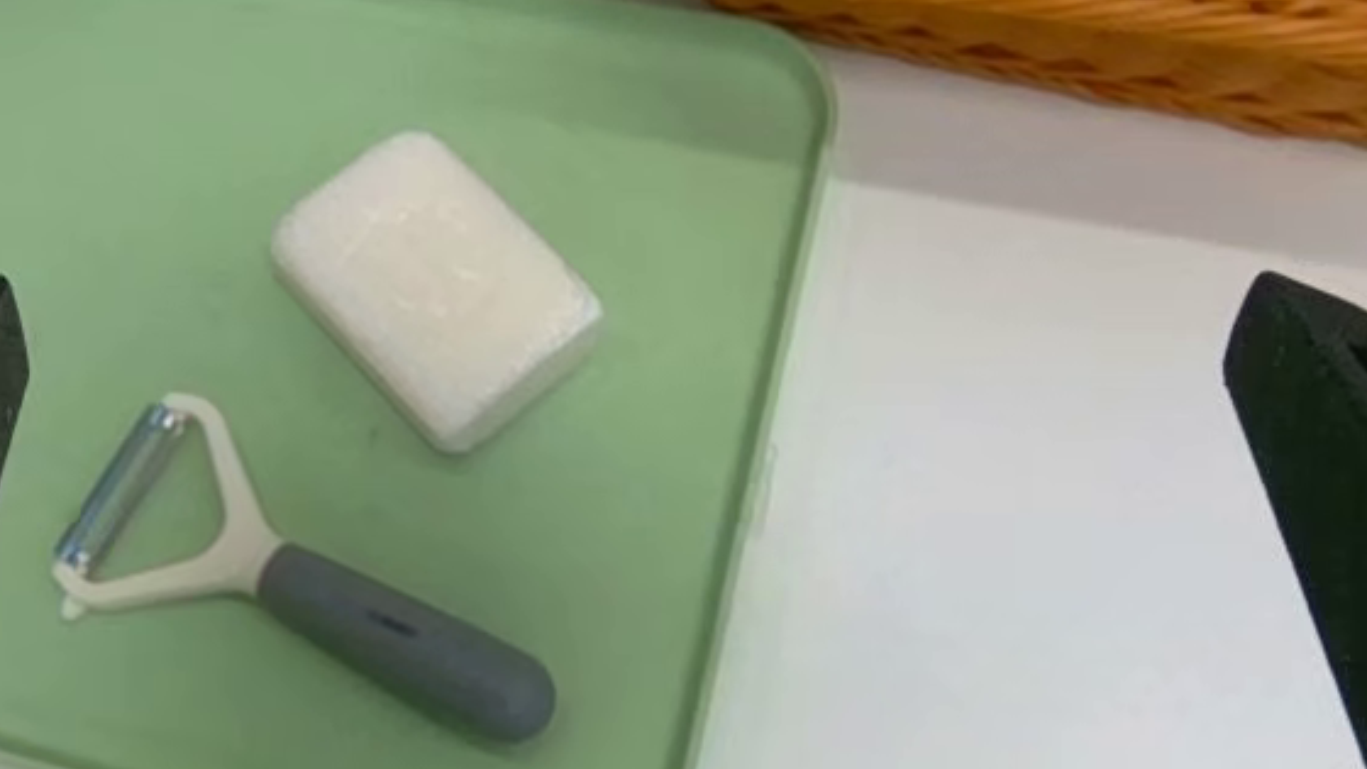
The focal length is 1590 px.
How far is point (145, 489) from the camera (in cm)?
45.6
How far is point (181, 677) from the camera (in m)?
0.432
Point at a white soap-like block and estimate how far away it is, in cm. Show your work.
Pixel: (455, 303)
Endpoints: (336, 175), (539, 397)
Size in the image = √((539 − 336)² + (397 − 175)²) = 301 px
True size ≈ 8.9 cm
Distance from the camera = focal length × true size / size in the image = 1590 × 8.9 / 301 = 47.0 cm
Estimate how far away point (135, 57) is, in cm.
51.5
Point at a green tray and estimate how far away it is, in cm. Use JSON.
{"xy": [86, 84], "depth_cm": 51.3}
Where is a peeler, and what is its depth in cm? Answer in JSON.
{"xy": [433, 657], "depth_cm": 40.5}
